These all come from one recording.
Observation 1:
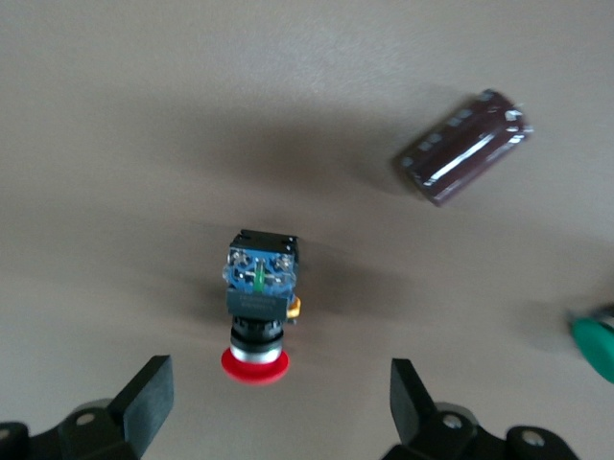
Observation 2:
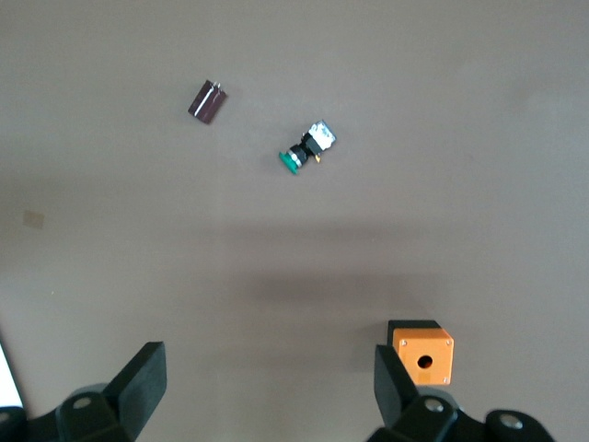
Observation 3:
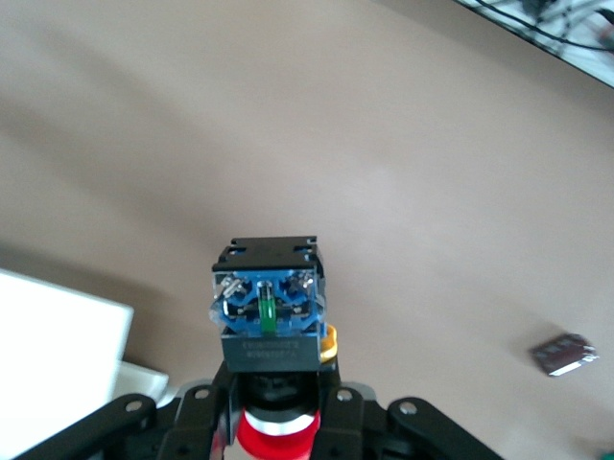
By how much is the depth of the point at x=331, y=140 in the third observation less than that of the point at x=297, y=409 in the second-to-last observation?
6 inches.
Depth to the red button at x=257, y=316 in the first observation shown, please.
8 inches.
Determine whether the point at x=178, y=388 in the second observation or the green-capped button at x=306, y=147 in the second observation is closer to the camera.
The green-capped button at x=306, y=147 in the second observation.
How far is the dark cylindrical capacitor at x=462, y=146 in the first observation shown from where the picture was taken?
7 inches.
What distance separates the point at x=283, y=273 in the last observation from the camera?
4 inches.
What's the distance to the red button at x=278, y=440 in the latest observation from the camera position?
5 inches.
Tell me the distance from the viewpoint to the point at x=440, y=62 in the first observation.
7 inches.
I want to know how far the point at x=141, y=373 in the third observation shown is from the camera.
17 inches.
